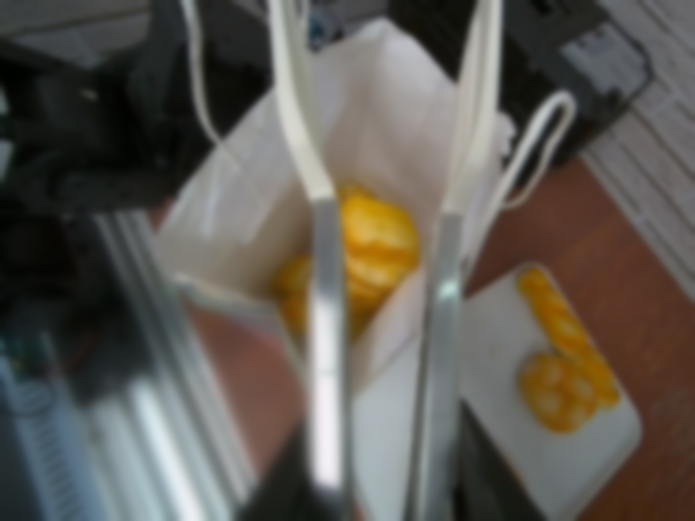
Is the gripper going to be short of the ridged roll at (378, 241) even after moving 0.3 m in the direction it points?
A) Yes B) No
B

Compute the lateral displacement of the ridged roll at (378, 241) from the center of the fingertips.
0.010 m to the left.

